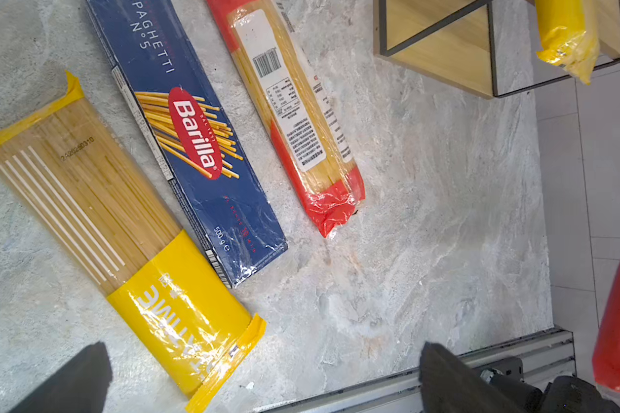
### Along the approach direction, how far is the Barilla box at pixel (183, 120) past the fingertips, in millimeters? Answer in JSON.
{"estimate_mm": 215}

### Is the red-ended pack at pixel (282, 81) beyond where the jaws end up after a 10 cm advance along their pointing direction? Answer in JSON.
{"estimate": true}

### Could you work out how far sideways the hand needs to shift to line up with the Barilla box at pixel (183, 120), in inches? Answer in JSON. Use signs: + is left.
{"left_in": 2.9}

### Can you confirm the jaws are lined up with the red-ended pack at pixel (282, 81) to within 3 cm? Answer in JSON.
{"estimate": true}

